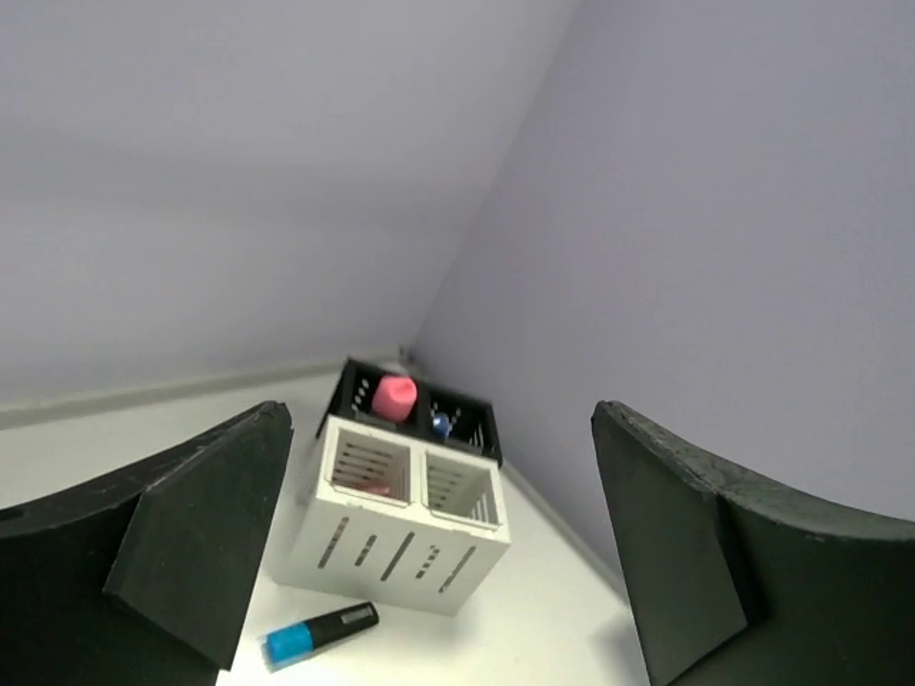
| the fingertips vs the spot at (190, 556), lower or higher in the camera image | higher |
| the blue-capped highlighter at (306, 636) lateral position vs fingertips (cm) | 12.8 to the left |
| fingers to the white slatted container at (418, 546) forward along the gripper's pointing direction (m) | 0.101 |
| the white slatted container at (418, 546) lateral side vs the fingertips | left |
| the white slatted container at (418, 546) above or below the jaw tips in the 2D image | below |
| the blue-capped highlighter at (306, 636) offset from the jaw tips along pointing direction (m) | 0.029 |
